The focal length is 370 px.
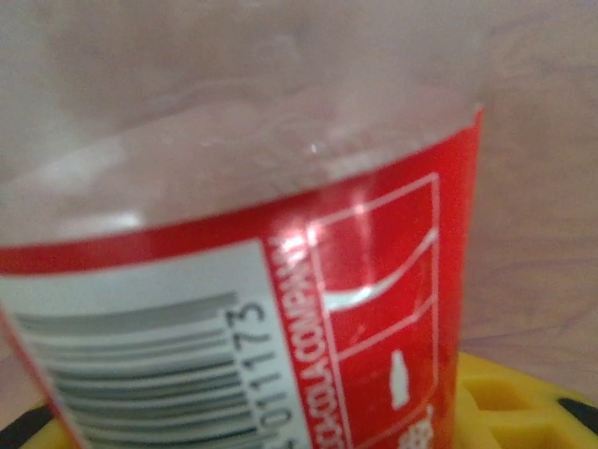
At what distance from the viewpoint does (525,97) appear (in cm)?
23.8

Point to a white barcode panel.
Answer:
[159, 365]

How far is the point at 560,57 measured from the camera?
0.242 meters

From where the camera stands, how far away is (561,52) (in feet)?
0.794

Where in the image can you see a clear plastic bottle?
[280, 168]

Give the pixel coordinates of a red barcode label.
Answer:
[374, 309]

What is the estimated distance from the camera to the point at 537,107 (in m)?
0.238
